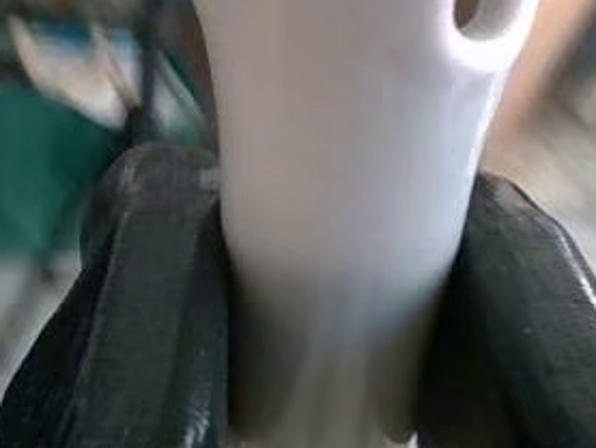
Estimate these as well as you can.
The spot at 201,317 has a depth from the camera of sixty-six millimetres.
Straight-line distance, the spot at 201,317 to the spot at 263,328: twelve millimetres.
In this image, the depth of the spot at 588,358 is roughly sixty-three millimetres.
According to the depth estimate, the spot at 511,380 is sixty-four millimetres from the camera.
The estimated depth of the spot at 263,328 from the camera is seventy-six millimetres.
